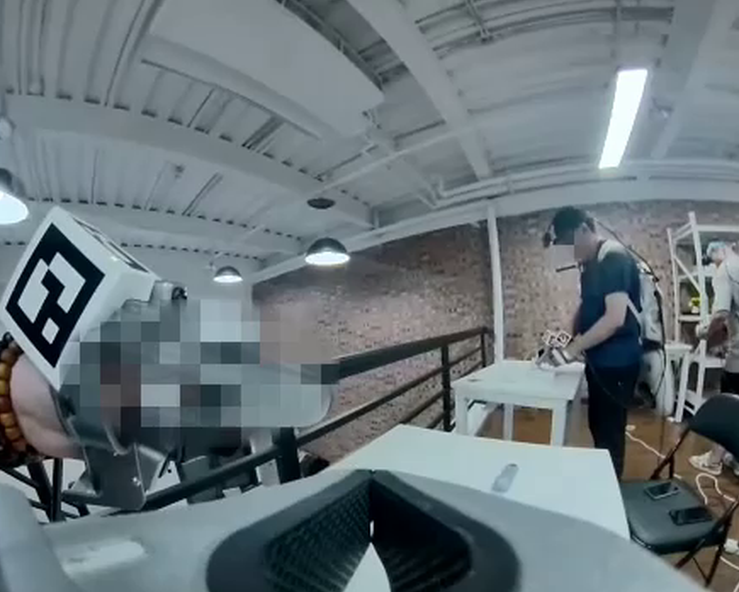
The picture puts the utility knife at pixel (507, 477) at a depth of 39 cm.
The distance between the camera and the surface at (267, 276) comes out to 562 cm.
Of the surface at (226, 140) and the surface at (564, 315), the lower depth value goes to the surface at (226, 140).
The depth gap between the surface at (440, 298) and the farther surface at (287, 252) is 145 cm.
The camera sees the surface at (485, 187) at a depth of 281 cm.
The segment joining the surface at (505, 189) and the utility knife at pixel (507, 477) has a length of 317 cm.
